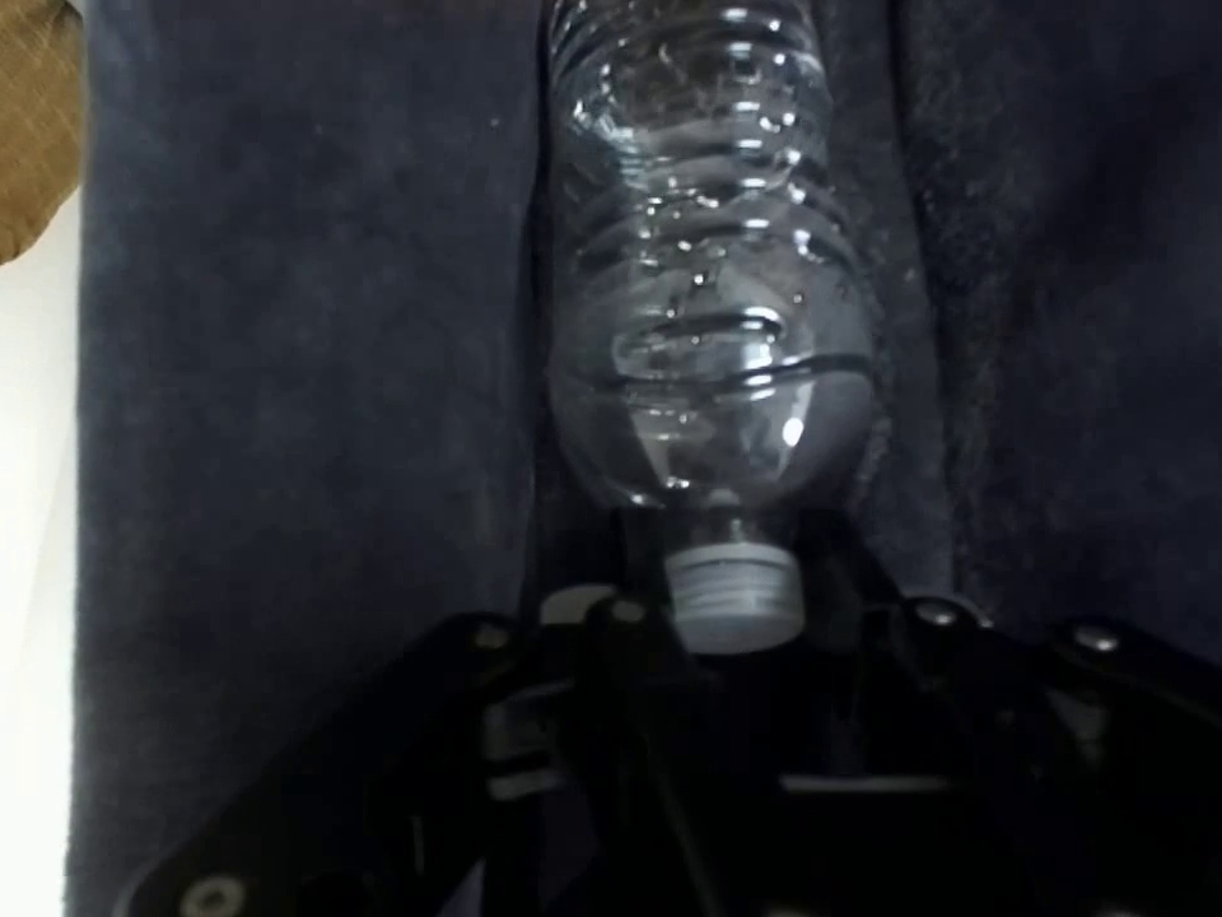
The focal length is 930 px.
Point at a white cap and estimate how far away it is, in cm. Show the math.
Position in the image: (733, 597)
Endpoints: (729, 542), (743, 652)
Size in the image = sqrt((743 - 729)^2 + (652 - 542)^2) = 111 px
Real size ≈ 1.8 cm
Depth = focal length * real size / size in the image = 930 * 1.8 / 111 = 15.1 cm
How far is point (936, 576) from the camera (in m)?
0.191
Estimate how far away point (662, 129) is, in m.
0.174
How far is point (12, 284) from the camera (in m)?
1.298
